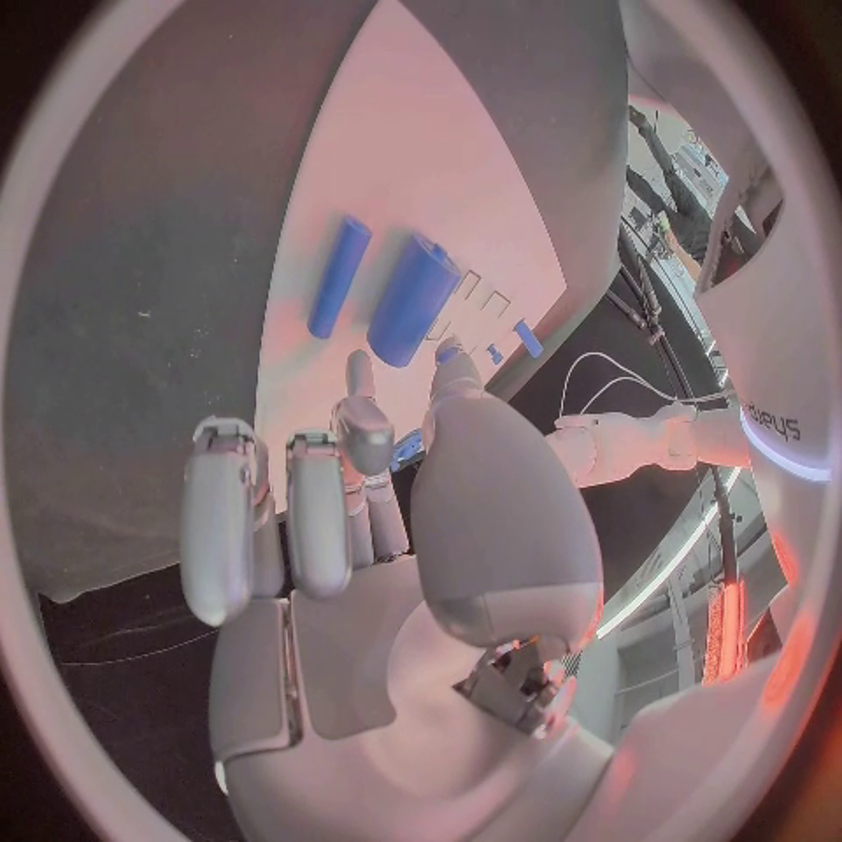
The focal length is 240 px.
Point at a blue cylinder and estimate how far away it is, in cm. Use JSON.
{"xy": [421, 281], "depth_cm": 10.9}
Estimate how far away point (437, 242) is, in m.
0.13
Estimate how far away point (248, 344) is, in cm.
10.8
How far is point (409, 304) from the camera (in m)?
0.12
